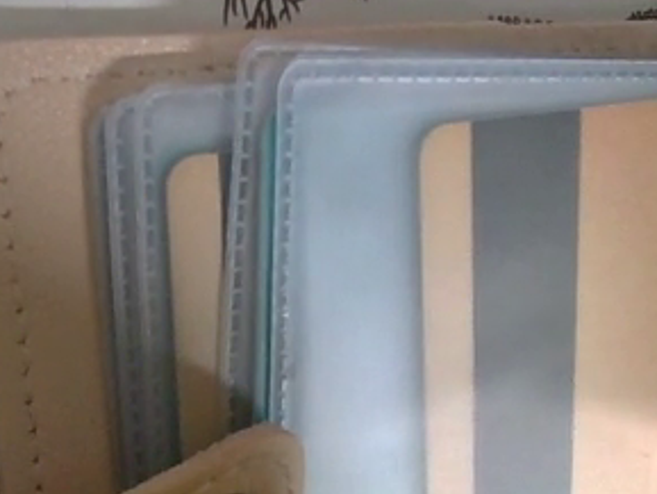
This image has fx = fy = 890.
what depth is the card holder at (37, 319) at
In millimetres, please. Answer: Roughly 78 mm from the viewpoint.
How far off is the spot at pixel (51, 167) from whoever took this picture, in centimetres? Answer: Depth: 8 cm.
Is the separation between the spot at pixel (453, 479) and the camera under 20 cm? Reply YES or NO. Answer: YES.
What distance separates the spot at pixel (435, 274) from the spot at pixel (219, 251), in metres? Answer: 0.02 m or so.
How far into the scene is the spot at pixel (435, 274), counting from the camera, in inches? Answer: The spot at pixel (435, 274) sits about 4 in away.
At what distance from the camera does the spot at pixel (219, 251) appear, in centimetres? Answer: It's 8 cm away.
